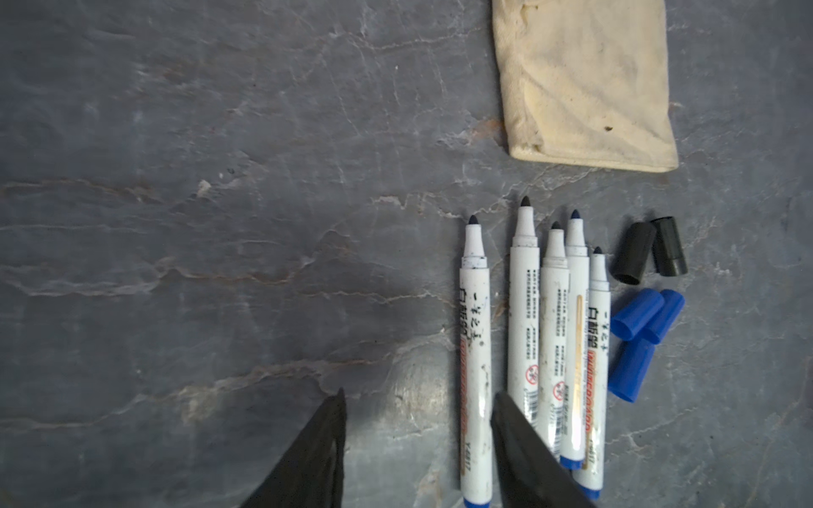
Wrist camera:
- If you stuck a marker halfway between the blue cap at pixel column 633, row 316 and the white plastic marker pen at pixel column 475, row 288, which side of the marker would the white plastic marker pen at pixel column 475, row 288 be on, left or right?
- Left.
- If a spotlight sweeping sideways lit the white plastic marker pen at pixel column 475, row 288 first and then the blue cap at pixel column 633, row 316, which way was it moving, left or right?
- Right.
